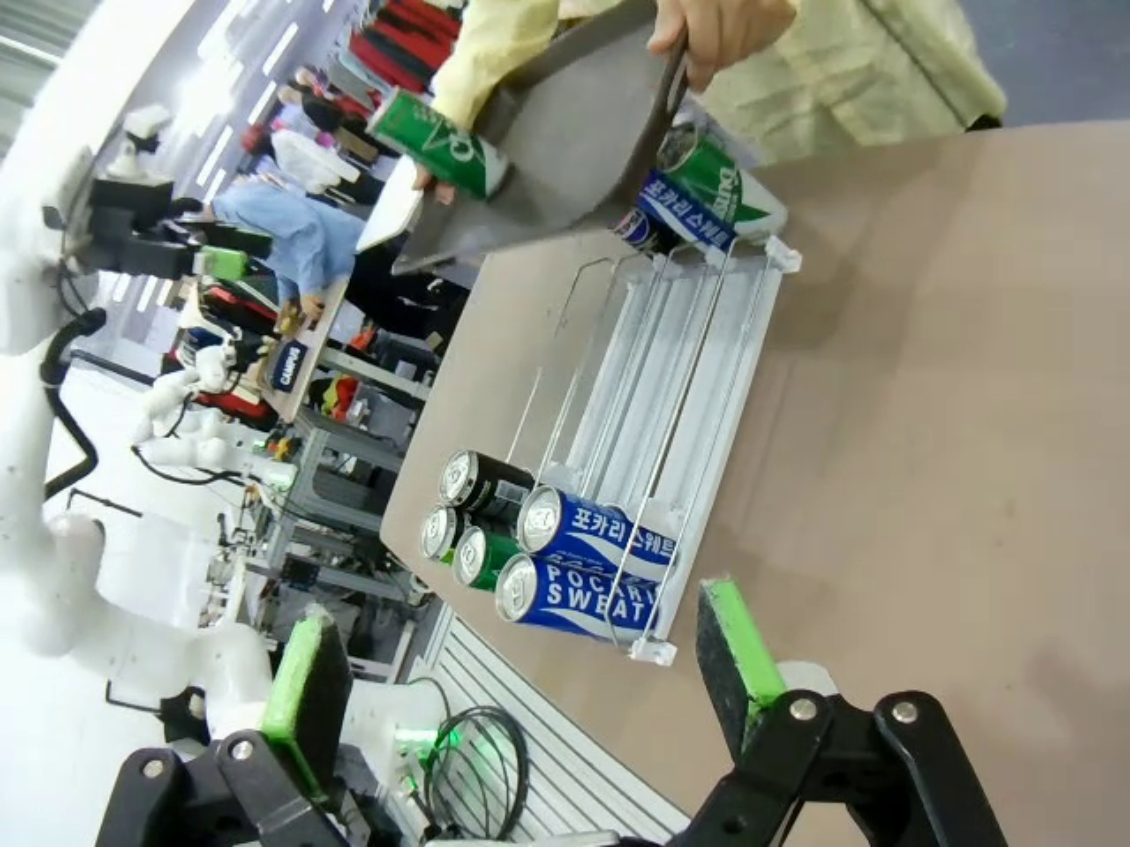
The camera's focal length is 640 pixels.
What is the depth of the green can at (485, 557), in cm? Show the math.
Actual span ≈ 4.9 cm
Endpoints: (477, 589), (492, 532)
Span in pixels = √((492 - 477)² + (589 - 532)²) = 59 px
Depth = focal length × actual span / span in pixels = 640 × 4.9 / 59 = 53.2 cm
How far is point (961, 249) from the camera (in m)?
0.41
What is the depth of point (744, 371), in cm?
54.5
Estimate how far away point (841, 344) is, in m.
0.48
